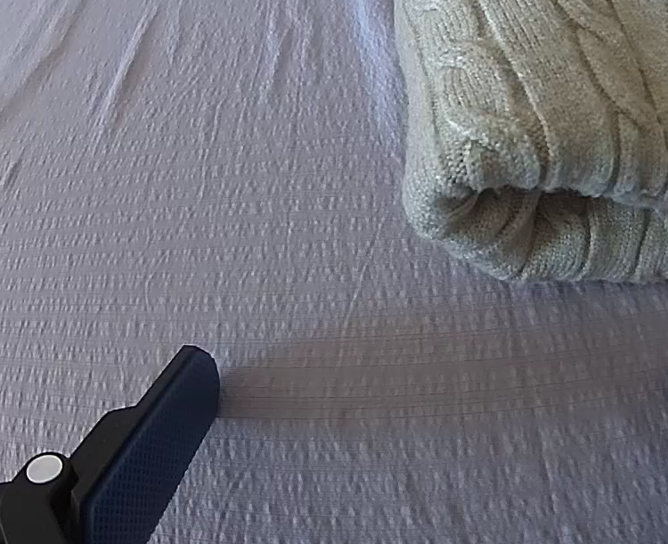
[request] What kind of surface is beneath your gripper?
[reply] A textured, pale purple-grey cloth
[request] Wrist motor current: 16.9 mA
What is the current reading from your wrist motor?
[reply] 16.9 mA
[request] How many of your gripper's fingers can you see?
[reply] One finger
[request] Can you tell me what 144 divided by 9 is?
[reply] 16
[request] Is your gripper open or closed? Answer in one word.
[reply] Open
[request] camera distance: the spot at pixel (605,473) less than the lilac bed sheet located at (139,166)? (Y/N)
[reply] Y
